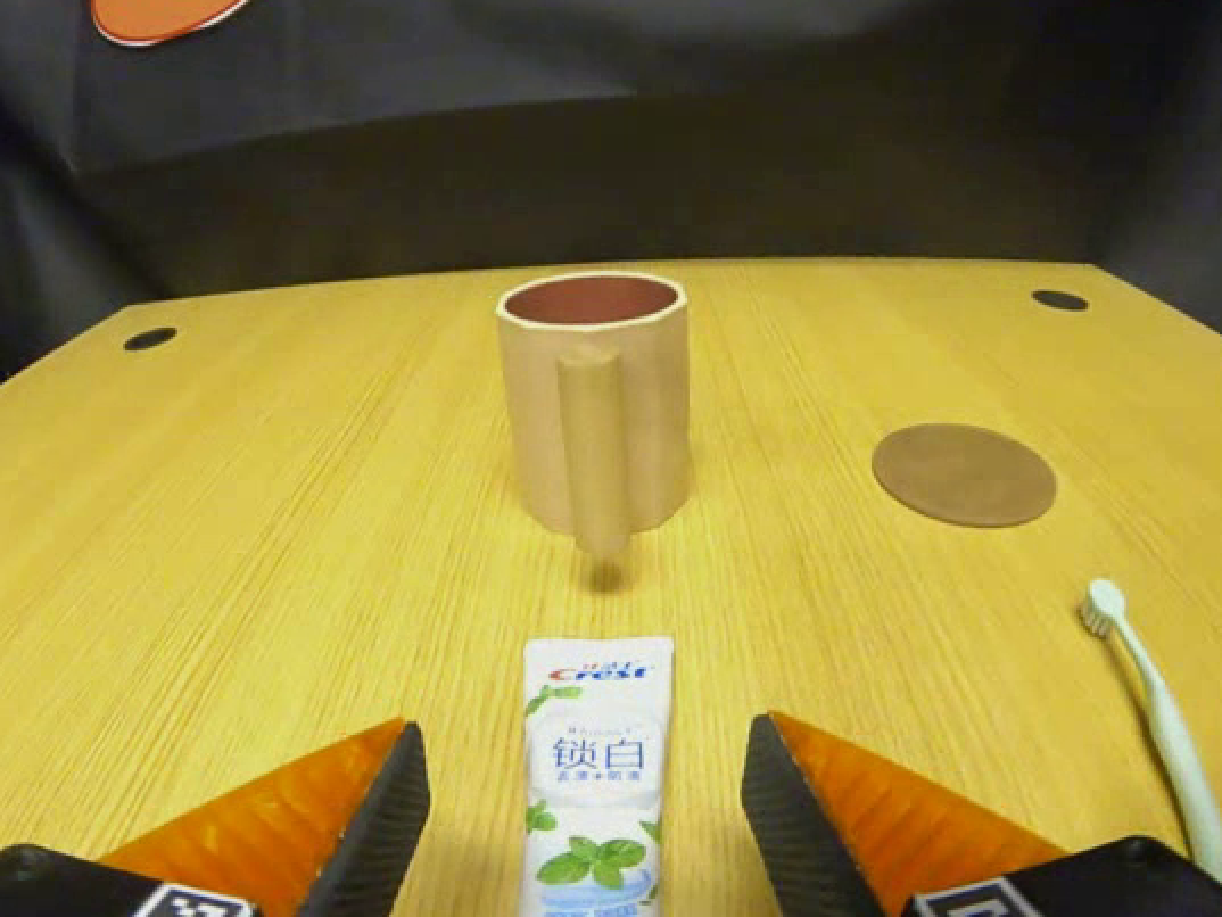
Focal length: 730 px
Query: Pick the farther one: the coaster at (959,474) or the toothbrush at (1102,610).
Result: The coaster.
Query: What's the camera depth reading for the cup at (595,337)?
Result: Approximately 230 mm.
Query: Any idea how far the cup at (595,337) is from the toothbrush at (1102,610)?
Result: Approximately 200 mm.
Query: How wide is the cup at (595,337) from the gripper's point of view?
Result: Approximately 62 mm.
